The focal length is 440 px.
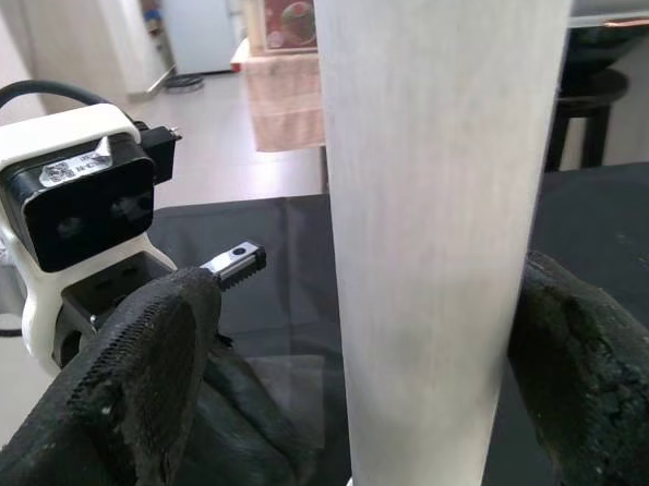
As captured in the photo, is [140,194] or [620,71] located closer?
[140,194]

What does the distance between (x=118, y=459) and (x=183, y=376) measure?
1.7cm

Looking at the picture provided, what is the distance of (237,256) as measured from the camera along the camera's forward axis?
18.4cm

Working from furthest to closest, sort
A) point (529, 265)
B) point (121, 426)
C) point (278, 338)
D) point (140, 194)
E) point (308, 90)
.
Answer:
point (308, 90) → point (278, 338) → point (140, 194) → point (529, 265) → point (121, 426)

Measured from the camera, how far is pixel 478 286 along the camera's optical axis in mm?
68

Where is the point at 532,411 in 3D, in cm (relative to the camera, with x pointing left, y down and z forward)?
(-3.6, 2.9, 7.8)

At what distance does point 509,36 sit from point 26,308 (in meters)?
0.186

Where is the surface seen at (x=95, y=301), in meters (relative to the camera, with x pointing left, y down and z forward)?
(0.087, 0.022, 0.166)

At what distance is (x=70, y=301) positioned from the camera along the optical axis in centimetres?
16.4

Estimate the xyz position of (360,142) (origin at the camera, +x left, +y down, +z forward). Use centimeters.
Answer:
(-0.5, -1.4, 6.1)

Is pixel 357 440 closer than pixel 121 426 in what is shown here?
No

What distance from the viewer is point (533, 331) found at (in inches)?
3.05

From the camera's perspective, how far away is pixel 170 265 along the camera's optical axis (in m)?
0.194

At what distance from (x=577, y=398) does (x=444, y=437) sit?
28 mm

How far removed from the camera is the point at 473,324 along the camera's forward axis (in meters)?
0.072

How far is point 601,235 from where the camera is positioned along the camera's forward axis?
37.5 cm

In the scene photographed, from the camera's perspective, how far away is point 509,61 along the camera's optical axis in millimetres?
54

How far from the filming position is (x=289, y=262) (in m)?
0.375

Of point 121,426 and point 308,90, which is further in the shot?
point 308,90

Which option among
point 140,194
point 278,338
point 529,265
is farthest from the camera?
point 278,338

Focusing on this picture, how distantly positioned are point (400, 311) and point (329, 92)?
35 mm

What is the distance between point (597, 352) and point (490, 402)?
0.091ft

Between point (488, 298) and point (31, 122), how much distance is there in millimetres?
151
